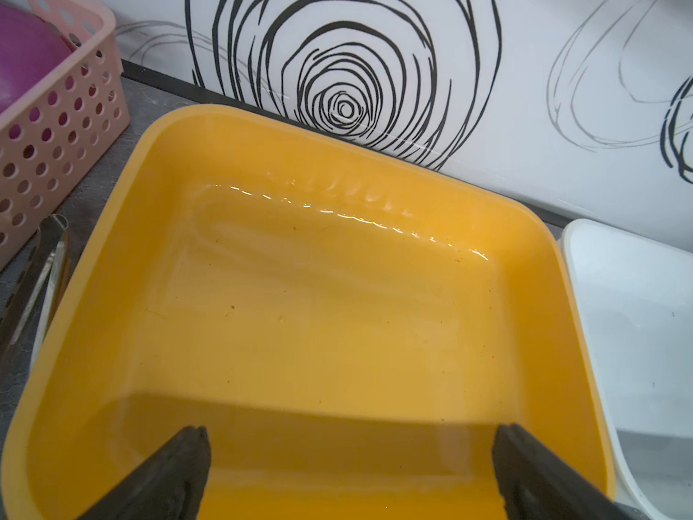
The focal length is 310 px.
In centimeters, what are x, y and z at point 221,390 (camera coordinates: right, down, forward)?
(-8.8, 8.6, 21.7)

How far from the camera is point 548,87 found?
1.051 ft

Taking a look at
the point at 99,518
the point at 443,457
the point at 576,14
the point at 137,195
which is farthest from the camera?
the point at 576,14

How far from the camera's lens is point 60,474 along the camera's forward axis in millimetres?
147

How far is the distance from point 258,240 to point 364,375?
0.14 metres

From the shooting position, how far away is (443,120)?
0.36 metres

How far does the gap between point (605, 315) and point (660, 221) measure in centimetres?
22.0

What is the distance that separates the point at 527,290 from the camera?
0.943ft

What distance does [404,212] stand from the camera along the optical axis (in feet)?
0.98

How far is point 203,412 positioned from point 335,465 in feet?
0.33

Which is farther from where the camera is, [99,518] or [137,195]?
[137,195]

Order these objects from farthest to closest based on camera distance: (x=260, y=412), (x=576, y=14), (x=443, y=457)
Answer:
(x=576, y=14), (x=443, y=457), (x=260, y=412)

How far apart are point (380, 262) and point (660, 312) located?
0.41 meters

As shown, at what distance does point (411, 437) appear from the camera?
245 millimetres

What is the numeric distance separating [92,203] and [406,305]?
268mm

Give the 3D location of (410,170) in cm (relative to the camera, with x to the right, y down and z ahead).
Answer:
(5.5, -7.1, 26.3)

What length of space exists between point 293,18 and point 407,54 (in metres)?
0.11

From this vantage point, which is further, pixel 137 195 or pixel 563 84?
pixel 563 84

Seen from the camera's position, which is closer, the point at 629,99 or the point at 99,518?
the point at 99,518

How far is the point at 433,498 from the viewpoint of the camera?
0.731 feet

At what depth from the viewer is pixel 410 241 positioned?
31.6 cm

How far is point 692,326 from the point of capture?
41.8 centimetres

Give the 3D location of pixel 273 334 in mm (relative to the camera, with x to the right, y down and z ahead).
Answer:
(-57, 55, 243)
